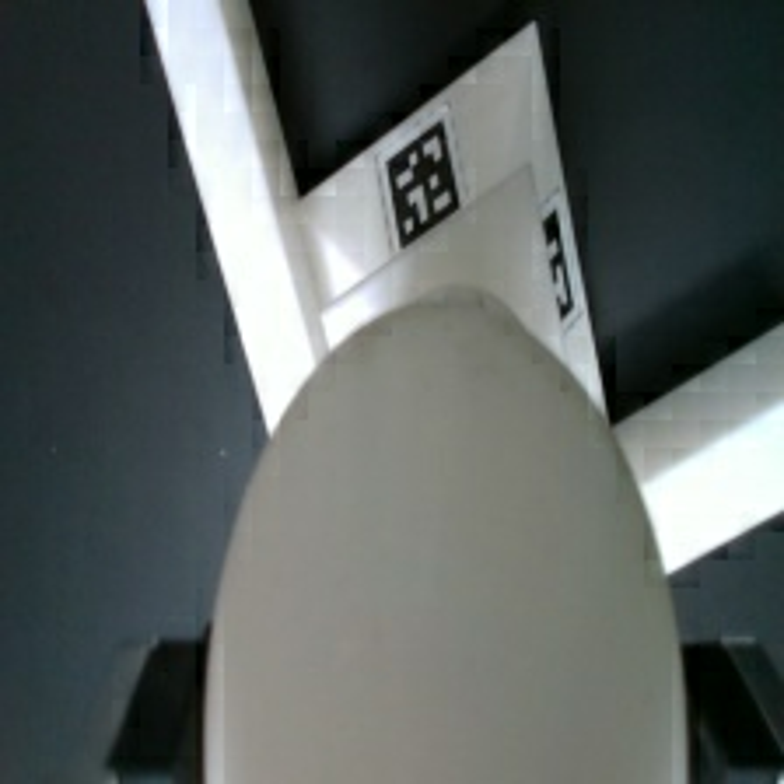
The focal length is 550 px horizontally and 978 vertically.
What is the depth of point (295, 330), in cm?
17.5
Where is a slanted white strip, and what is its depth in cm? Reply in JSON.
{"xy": [211, 54], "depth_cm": 16.1}
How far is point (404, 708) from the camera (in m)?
0.065
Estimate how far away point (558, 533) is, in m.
0.068
